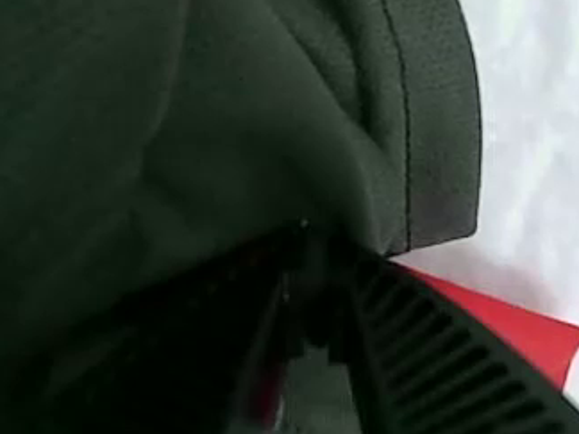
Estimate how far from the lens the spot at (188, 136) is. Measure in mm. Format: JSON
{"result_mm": 134}
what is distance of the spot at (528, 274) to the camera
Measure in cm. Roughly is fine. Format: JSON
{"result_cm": 17}
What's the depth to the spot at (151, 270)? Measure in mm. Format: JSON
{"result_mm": 141}
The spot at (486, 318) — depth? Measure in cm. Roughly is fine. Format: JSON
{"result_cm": 16}
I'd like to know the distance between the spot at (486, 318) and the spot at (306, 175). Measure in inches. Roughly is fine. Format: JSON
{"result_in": 2}
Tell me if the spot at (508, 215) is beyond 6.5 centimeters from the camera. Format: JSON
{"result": true}
